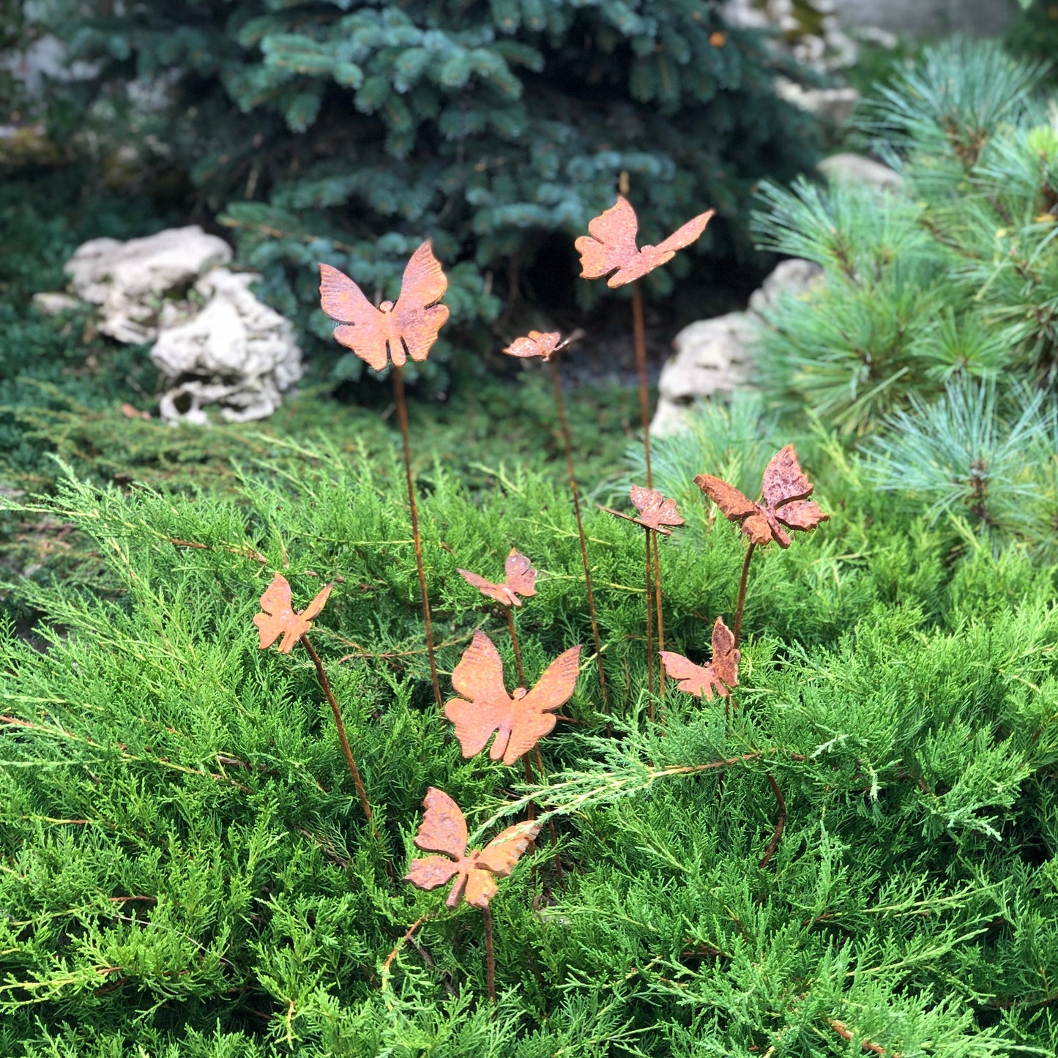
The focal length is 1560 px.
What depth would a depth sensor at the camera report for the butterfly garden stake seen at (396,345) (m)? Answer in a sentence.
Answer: The butterfly garden stake seen at (396,345) sits 1.20 m from the camera.
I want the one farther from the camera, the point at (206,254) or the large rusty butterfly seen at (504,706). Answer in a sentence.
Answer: Seen from the camera, of the point at (206,254) and the large rusty butterfly seen at (504,706) the further one is the point at (206,254).
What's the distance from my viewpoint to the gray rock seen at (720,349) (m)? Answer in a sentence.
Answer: The gray rock seen at (720,349) has a depth from the camera of 2.56 m.
